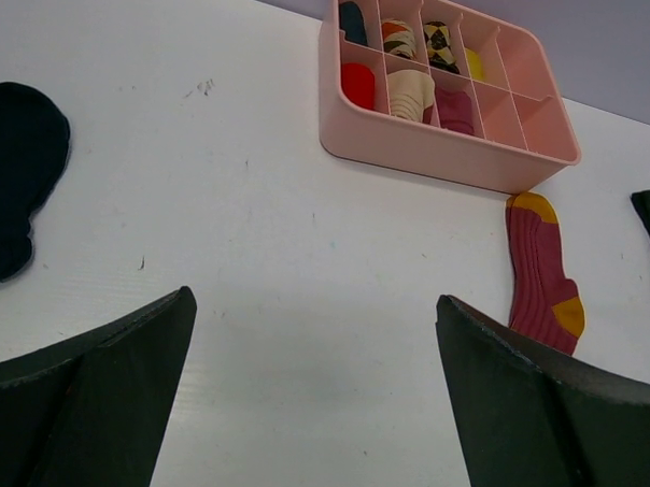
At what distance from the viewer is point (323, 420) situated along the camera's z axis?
13.46 inches

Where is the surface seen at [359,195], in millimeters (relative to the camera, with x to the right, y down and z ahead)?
(38, -53, 459)

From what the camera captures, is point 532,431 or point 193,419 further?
point 193,419

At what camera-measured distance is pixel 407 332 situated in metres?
0.40

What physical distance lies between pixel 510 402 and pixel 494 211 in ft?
1.53

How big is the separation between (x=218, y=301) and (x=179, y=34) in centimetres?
31.8

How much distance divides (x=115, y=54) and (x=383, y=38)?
11.92 inches

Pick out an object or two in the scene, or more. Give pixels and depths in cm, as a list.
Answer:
- short black sock (15, 174): 34.1 cm

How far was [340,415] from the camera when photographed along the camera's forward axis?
348 millimetres

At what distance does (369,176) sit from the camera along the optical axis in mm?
475

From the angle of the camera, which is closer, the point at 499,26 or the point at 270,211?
the point at 270,211

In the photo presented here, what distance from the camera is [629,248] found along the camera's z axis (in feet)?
1.88

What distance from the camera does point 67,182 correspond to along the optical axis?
362 millimetres

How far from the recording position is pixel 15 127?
1.170 feet

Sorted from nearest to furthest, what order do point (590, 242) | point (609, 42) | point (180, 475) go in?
point (180, 475), point (590, 242), point (609, 42)

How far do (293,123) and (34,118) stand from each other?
242mm

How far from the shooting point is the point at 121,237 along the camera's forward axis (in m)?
0.36

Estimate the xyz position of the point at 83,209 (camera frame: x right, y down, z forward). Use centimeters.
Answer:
(-20.4, -2.9, 35.6)
